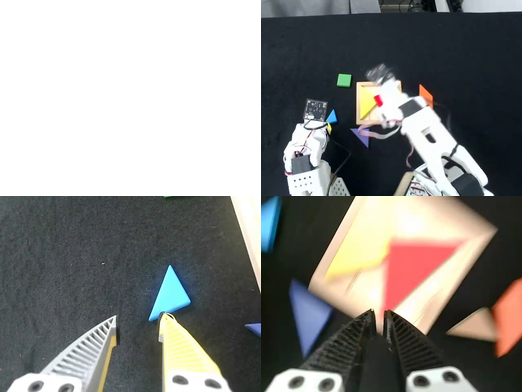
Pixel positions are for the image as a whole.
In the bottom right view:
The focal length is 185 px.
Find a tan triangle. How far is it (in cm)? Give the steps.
Location: (475, 325)
Edges: (471, 338), (476, 310)
Size in the image = sqrt((476 - 471)^2 + (338 - 310)^2) = 28 px
Real size: about 2.8 cm
Distance from the camera = focal length * real size / size in the image = 185 * 2.8 / 28 = 18.5 cm
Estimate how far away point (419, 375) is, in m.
0.08
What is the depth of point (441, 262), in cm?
17.6
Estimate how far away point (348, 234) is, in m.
0.17
